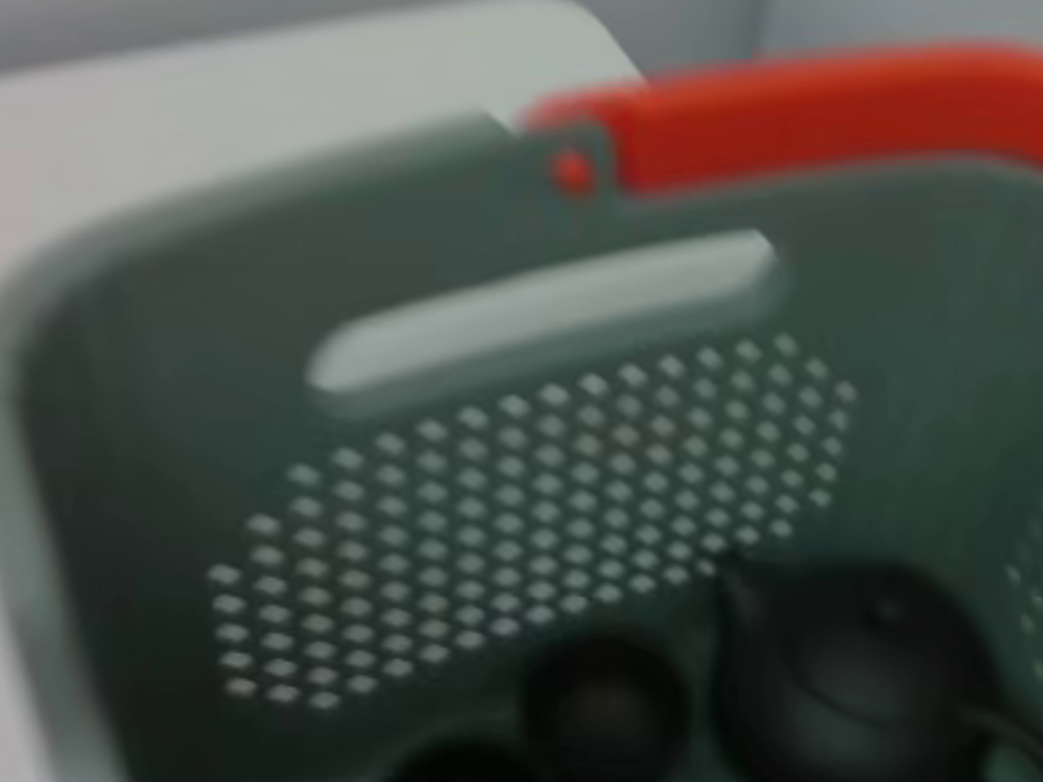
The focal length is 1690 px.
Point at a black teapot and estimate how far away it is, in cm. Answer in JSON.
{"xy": [859, 707], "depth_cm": 43.7}
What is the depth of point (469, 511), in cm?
41.5
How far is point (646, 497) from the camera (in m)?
0.445
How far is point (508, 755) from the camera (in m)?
0.456
